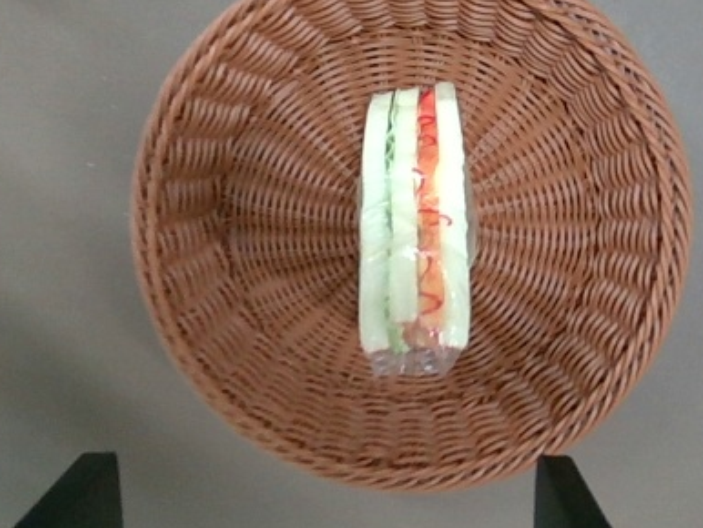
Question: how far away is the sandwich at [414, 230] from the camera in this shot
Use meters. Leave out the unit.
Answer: 0.32

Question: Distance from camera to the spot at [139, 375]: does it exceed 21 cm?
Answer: Yep.

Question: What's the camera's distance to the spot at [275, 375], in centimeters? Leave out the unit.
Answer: 42

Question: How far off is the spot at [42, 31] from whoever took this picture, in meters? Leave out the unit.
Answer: 0.42

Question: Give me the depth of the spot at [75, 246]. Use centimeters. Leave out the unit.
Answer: 45

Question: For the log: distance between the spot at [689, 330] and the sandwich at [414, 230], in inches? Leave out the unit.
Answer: 8

